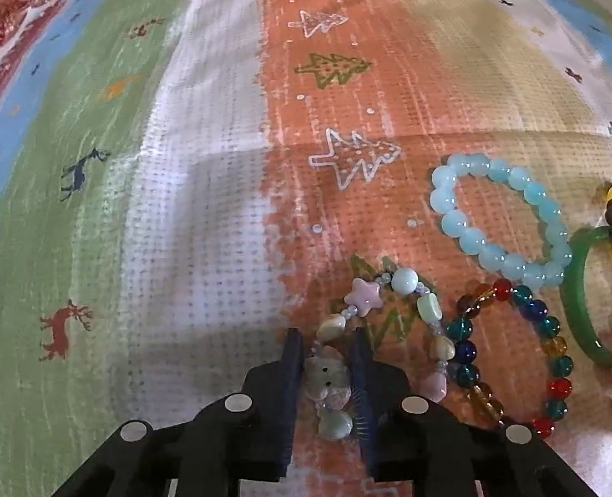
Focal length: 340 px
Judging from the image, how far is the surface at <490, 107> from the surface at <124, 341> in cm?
21.3

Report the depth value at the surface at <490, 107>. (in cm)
16.0

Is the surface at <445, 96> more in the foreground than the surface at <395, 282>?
no

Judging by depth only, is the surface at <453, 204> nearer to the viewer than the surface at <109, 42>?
yes

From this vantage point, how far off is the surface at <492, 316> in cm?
11.8

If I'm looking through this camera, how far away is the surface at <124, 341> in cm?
11.7

